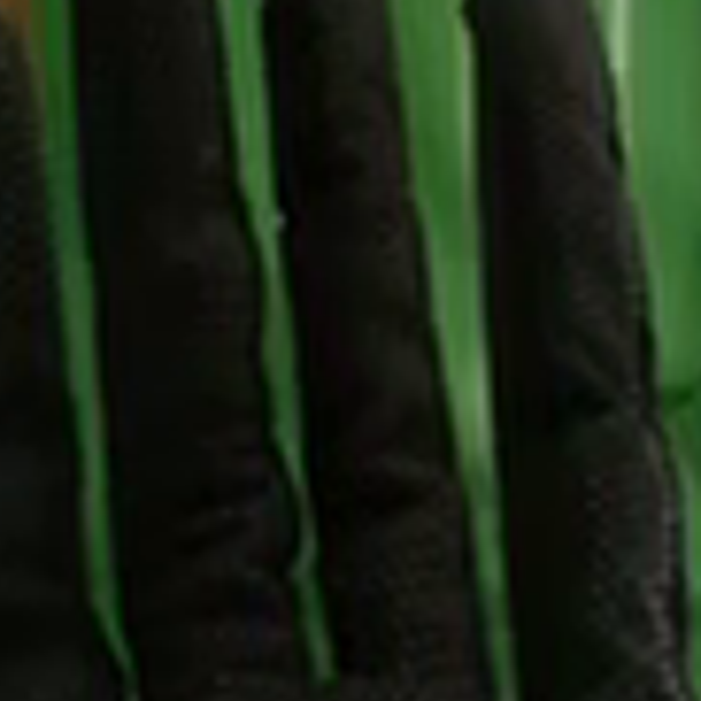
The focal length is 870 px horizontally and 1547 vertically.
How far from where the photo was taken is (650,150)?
4.181ft

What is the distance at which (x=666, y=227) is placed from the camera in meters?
1.296

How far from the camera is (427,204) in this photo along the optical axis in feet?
4.157

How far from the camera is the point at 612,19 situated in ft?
4.068

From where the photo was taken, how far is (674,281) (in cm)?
131.1
